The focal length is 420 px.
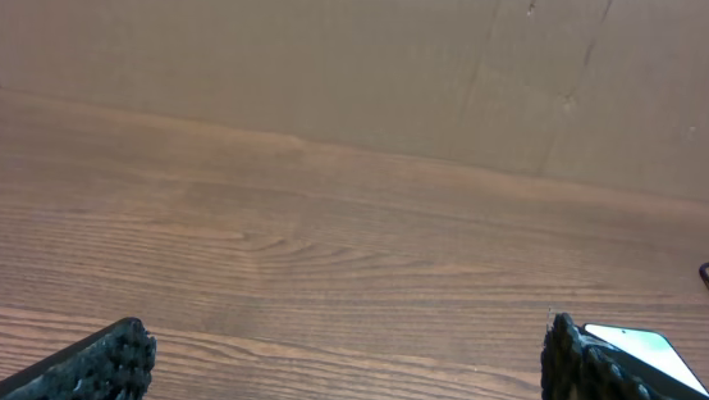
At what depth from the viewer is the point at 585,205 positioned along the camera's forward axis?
58.4 centimetres

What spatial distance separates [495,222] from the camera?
0.503m

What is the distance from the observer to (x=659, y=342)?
352 mm

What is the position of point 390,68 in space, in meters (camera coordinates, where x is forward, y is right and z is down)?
(0.577, 0.051, -0.183)

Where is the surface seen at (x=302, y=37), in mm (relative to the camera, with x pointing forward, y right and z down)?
(558, -70, -219)

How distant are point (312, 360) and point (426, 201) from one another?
0.276 meters

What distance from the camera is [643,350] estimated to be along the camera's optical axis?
0.342 meters

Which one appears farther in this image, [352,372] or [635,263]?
[635,263]

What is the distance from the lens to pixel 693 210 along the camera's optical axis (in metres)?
0.628

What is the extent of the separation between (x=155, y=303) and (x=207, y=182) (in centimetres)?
18.5

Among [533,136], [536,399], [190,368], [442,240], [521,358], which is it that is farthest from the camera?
[533,136]

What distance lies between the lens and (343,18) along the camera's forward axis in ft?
1.790

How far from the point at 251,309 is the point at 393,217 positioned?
0.205m

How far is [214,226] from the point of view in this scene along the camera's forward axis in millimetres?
403

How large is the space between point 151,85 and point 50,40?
0.466 ft

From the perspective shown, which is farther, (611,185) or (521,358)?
(611,185)

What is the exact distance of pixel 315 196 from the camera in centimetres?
48.3

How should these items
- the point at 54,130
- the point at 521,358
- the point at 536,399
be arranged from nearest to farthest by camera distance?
the point at 536,399 → the point at 521,358 → the point at 54,130

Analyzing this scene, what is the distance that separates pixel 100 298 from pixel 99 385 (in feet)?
0.885

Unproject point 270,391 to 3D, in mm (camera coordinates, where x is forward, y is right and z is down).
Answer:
(267, -54, 122)

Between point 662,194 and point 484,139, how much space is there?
31.5cm

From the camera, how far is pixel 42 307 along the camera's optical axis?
0.292m

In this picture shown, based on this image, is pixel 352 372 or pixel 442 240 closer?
pixel 352 372
